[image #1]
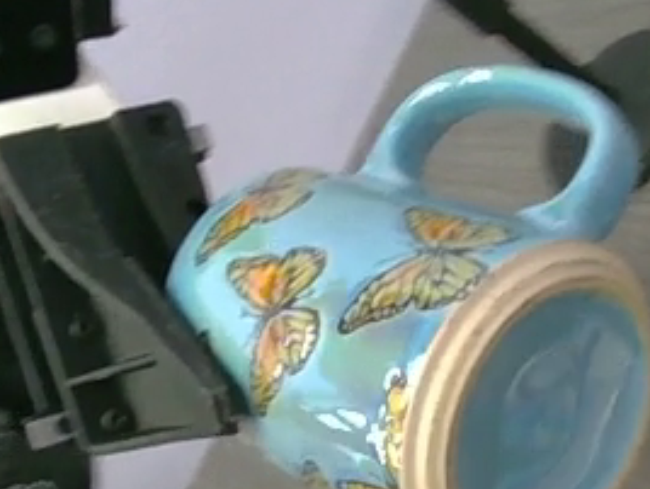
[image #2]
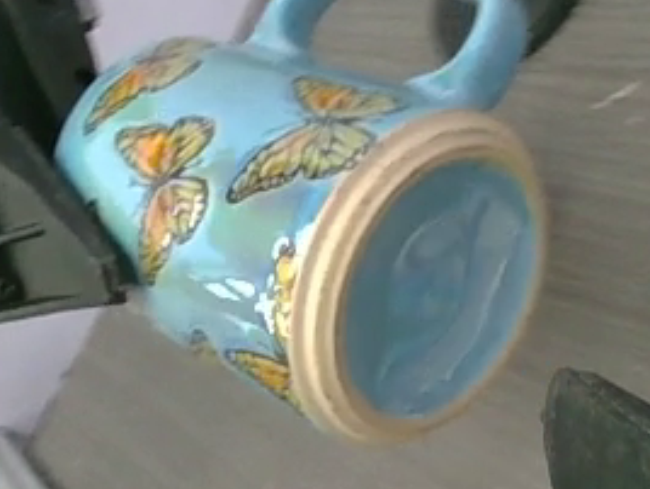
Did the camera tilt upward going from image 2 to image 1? Yes.
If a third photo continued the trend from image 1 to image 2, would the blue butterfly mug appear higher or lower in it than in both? Higher.
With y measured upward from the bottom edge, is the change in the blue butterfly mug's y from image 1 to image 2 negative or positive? Positive.
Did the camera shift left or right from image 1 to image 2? Right.
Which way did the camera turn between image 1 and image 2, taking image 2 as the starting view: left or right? Left.
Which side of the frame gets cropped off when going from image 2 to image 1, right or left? Right.
